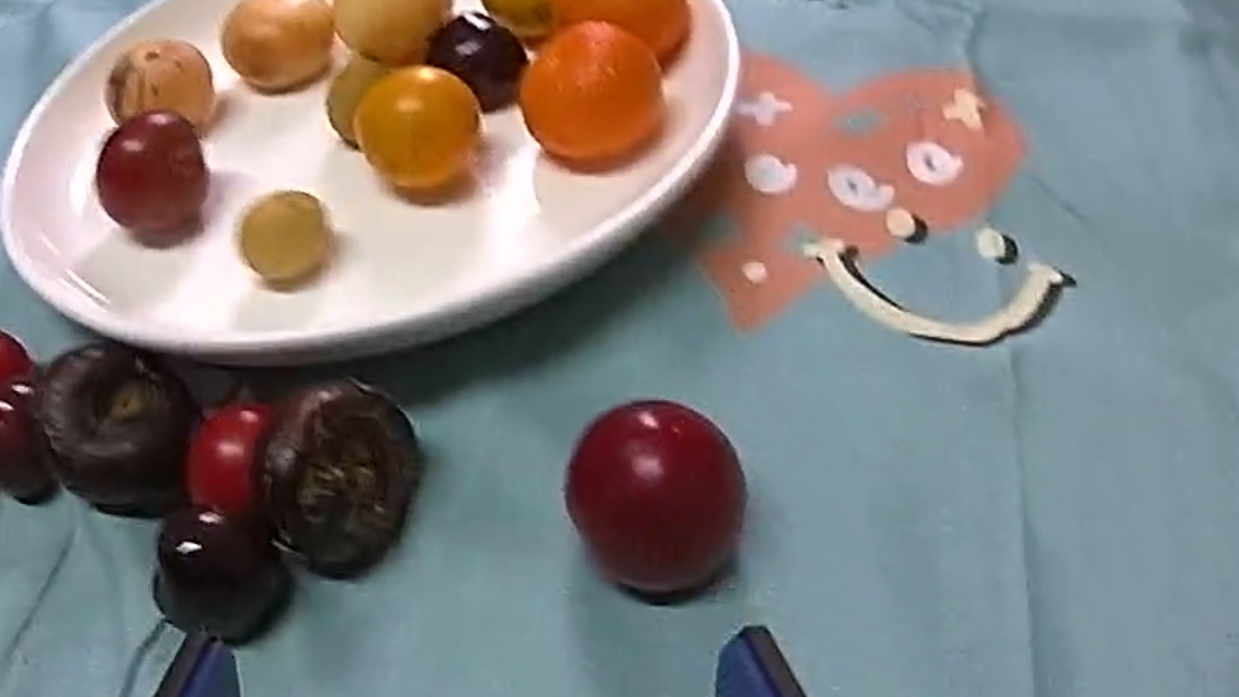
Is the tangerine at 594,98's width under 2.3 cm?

No

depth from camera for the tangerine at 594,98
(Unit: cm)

Approx. 27.1 cm

